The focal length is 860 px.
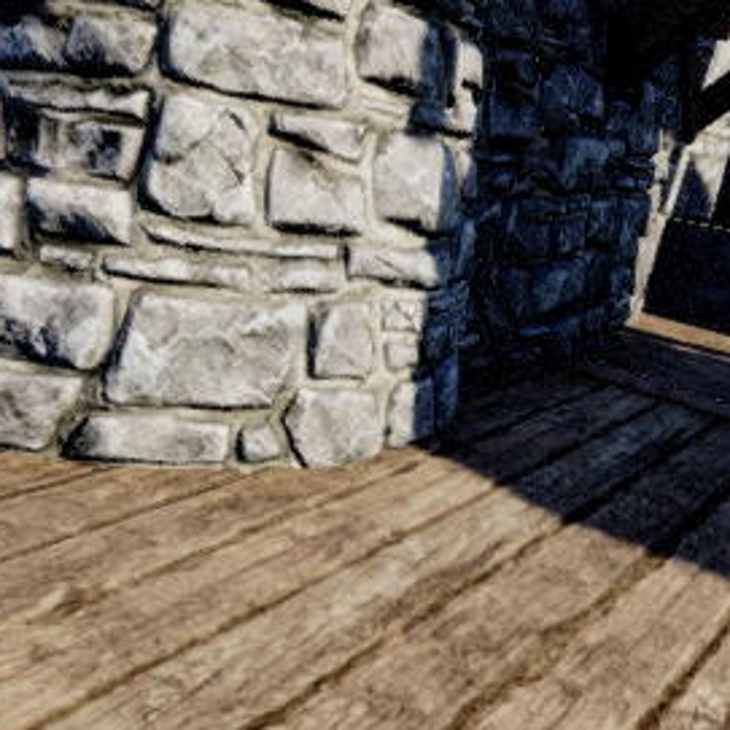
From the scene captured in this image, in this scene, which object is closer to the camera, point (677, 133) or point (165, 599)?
point (165, 599)

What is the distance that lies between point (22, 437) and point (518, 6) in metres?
4.03

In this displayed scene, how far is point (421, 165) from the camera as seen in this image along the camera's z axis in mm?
4316

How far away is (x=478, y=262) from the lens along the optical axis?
5.93m

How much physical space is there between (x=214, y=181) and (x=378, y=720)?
2.33 m

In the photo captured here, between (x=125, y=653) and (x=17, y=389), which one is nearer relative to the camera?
(x=125, y=653)

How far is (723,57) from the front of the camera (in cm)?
925

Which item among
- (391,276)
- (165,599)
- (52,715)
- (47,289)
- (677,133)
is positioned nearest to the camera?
(52,715)

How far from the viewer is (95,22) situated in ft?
11.8

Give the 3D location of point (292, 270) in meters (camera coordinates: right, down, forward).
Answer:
(-0.34, -0.43, 3.98)

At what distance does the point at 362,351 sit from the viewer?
429 centimetres

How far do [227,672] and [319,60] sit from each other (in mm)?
2573

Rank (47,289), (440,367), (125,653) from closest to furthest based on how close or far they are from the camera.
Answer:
(125,653)
(47,289)
(440,367)

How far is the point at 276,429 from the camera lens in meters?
4.18

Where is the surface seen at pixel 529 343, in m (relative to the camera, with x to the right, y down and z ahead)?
(1.26, -0.15, 6.67)

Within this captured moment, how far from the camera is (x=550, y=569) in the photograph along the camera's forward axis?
11.9 feet

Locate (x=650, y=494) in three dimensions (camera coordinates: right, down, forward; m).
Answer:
(1.49, 0.69, 4.53)

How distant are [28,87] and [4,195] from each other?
480 millimetres

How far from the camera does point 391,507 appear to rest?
395 cm

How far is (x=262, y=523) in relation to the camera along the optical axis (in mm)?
3660

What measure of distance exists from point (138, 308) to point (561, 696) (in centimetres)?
233

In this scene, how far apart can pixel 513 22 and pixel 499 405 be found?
2.44 m

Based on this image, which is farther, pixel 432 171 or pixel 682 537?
pixel 432 171
